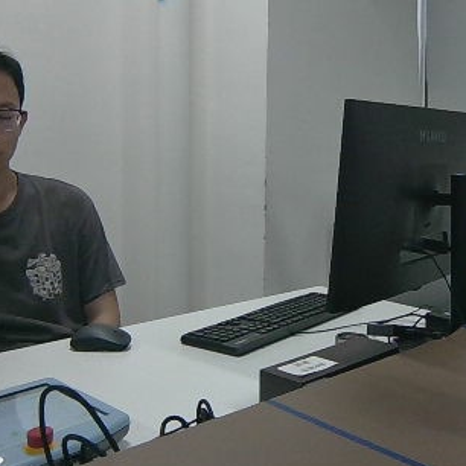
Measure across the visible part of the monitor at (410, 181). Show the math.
Actual size ≈ 31.4 cm
Endpoints: (400, 293), (417, 106)
Apparent size = sqrt((417 - 400)^2 + (293 - 106)^2) = 188 px
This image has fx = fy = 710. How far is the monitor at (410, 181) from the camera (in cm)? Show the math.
Distance = focal length * actual size / apparent size = 710 * 31.4 / 188 = 118.6 cm
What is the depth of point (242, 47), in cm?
243.7
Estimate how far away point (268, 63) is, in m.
2.388
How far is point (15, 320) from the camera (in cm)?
144.2
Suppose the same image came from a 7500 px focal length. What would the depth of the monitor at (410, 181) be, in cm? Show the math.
Distance = focal length * actual size / apparent size = 7500 * 31.4 / 188 = 1252.7 cm
